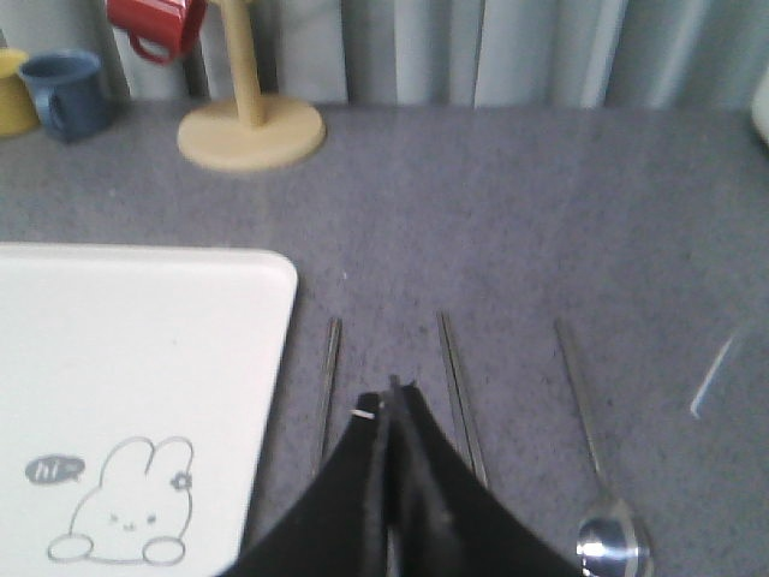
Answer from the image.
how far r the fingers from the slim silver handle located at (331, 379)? Roughly 26.6 centimetres
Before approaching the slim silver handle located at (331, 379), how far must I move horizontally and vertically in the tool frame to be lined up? Left by 3.6 centimetres / down by 12.4 centimetres
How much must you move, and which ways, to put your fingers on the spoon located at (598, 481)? Right by 11.6 centimetres / down by 15.1 centimetres / forward by 17.1 centimetres
